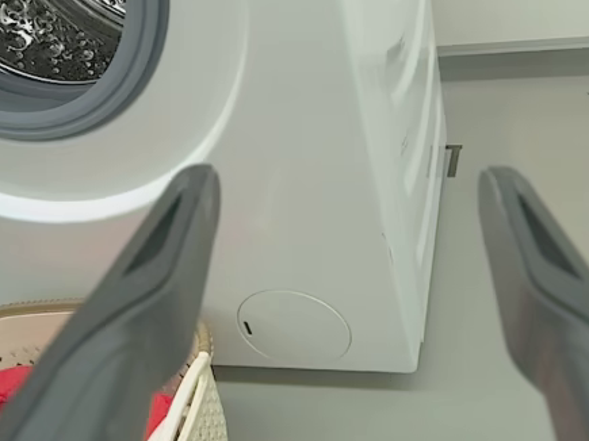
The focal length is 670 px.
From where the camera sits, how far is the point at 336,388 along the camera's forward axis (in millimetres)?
698

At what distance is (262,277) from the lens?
0.606 meters

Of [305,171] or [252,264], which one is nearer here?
[305,171]

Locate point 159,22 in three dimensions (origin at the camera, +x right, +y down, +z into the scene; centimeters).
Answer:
(-10.4, -14.9, 48.8)

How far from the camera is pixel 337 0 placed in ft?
1.394

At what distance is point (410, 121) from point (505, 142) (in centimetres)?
38.0

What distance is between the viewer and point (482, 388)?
0.660 meters

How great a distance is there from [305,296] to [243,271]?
0.201 ft

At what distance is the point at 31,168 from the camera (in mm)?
607

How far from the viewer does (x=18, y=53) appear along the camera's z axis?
0.667 m

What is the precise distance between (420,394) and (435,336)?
3.13 inches

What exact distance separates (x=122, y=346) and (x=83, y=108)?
509 millimetres

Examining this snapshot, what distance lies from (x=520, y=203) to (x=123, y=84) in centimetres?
46.5

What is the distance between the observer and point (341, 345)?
64.5 centimetres

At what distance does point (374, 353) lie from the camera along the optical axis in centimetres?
64.3

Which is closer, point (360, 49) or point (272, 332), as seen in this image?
point (360, 49)

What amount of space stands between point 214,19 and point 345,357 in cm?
35.1

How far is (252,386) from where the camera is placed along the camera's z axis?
72.2 centimetres

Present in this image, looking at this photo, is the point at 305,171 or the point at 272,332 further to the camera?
the point at 272,332

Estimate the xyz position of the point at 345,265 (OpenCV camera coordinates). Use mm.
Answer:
(41, 37, 575)

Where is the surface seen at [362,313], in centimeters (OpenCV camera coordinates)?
(5.8, 8.3, 61.1)
